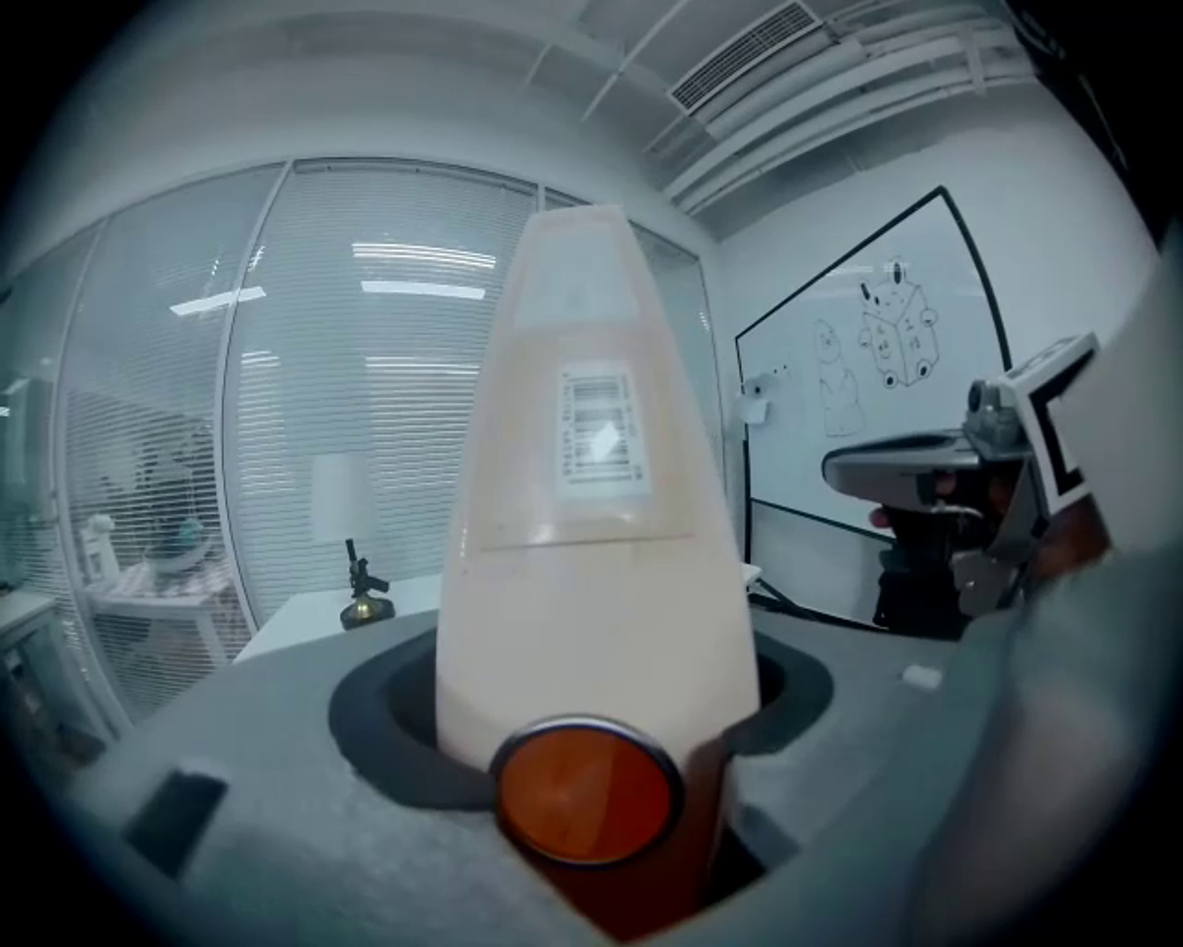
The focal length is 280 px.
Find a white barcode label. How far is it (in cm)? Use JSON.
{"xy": [601, 439], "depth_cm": 9.3}
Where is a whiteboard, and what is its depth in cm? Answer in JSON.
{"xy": [832, 370], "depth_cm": 73.2}
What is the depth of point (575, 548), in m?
0.078
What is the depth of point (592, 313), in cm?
11.0
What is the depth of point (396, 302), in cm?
70.1
